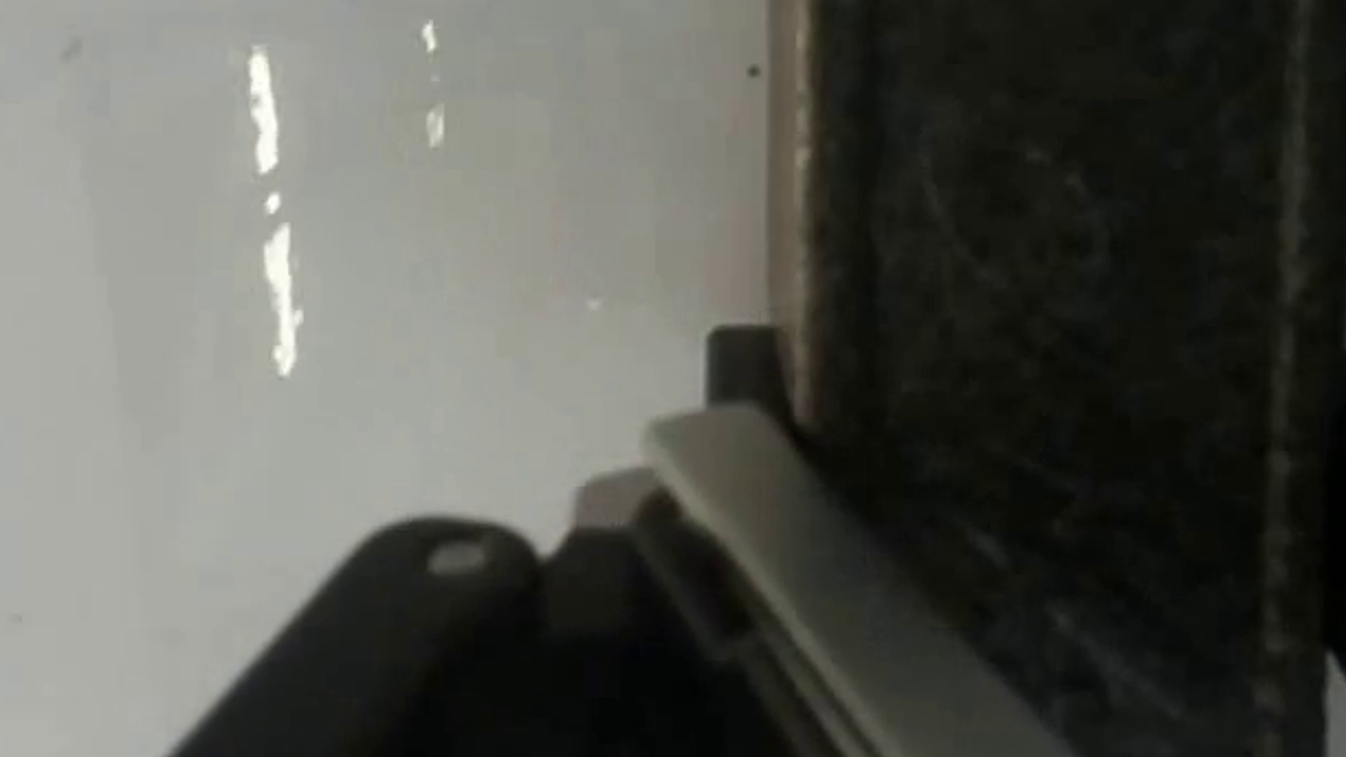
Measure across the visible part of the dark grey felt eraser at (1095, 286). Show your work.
Actual size ≈ 5.0 cm
Opposite edges: (772, 283), (1344, 289)
Size in pixels = √((1344 - 772)² + (289 - 283)²) = 572 px
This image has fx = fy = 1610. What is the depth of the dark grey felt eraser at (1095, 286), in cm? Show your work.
Depth = focal length · actual size / size in pixels = 1610 · 5.0 / 572 = 14.1 cm
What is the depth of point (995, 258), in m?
0.140
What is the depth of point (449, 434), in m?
0.182
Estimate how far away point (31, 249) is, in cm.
17.6
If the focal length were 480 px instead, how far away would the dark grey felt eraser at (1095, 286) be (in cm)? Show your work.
Depth = focal length · actual size / size in pixels = 480 · 5.0 / 572 = 4.2 cm
